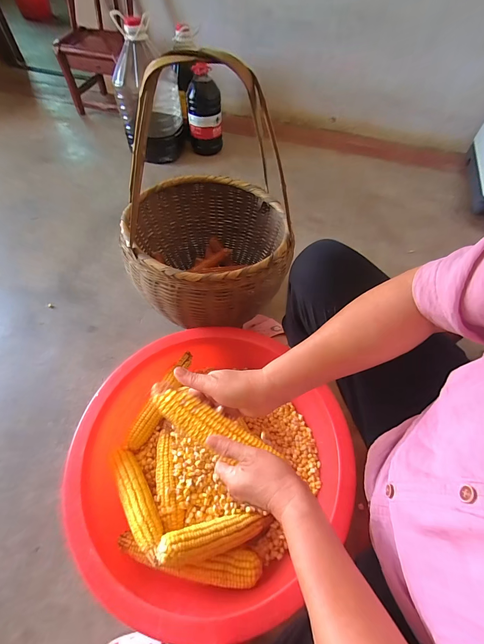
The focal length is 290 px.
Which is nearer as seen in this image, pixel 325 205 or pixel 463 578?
pixel 463 578

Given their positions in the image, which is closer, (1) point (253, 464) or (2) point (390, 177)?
(1) point (253, 464)

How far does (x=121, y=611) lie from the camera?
0.425 m

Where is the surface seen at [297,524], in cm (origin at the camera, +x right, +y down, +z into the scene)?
(5.2, 19.3, 27.5)

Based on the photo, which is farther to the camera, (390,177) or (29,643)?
(390,177)

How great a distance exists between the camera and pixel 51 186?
119.0cm

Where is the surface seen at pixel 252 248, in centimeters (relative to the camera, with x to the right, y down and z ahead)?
(3.4, -23.5, 92.4)

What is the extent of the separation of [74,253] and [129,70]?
756mm

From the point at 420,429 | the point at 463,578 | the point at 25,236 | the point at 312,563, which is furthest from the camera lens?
the point at 25,236

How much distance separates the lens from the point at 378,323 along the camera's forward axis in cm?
31.7

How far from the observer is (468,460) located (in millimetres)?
227

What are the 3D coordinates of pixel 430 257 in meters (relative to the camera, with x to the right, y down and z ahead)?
(0.718, -0.248, 1.107)

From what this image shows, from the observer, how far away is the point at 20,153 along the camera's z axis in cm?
135.6

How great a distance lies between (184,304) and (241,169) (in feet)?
3.307

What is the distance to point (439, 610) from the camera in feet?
0.724

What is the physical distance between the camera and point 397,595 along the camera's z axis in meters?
0.274

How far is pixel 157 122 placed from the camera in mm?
1231

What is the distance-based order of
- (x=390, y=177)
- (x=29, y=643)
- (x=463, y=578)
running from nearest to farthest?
(x=463, y=578) → (x=29, y=643) → (x=390, y=177)

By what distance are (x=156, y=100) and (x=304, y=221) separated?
872mm

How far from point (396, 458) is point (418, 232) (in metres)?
1.144

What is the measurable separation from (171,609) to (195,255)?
837mm

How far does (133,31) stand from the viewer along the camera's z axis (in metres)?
1.016

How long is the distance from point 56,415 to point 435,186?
1.753 metres
